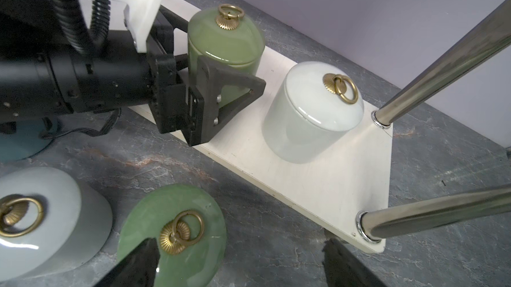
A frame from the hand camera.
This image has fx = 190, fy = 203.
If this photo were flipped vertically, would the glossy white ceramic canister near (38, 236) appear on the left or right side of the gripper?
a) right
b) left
b) left
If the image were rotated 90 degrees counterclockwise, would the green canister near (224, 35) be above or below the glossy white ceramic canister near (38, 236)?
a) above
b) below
a) above
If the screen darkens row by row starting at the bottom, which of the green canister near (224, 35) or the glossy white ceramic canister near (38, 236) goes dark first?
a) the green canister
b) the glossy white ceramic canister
b) the glossy white ceramic canister
